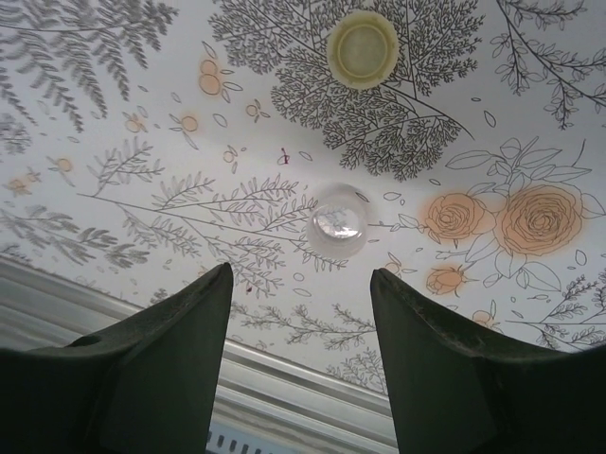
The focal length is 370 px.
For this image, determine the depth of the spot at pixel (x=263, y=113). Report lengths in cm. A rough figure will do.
19
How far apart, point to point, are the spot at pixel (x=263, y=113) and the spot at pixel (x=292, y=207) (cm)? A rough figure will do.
5
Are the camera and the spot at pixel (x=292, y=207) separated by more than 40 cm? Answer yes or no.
No
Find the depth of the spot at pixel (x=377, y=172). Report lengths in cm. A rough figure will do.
19
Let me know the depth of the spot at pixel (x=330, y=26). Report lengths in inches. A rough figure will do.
7
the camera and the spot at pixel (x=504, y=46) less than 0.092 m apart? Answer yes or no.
No
